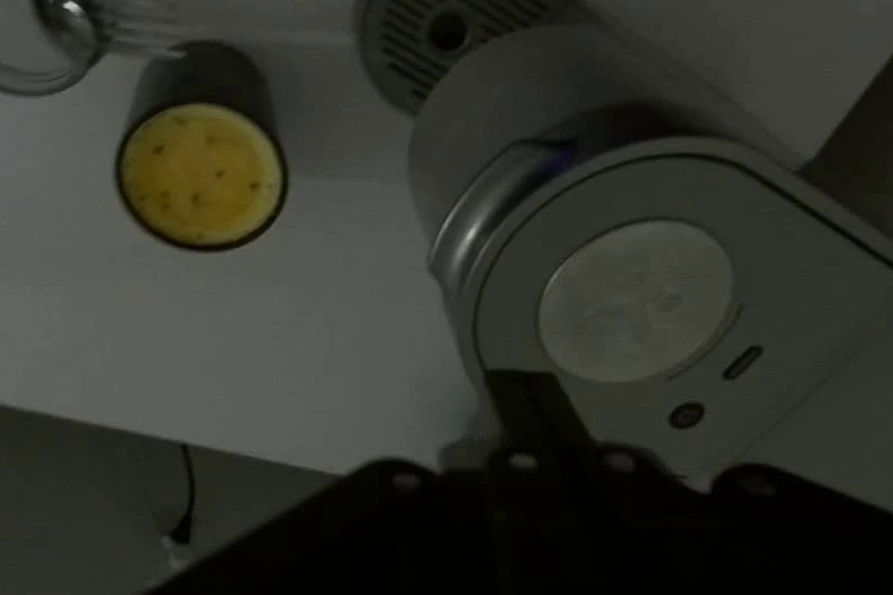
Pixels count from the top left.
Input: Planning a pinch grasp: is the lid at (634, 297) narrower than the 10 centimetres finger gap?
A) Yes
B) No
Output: A)
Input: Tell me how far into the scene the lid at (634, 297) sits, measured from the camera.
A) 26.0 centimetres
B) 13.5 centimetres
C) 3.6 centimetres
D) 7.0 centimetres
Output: A)
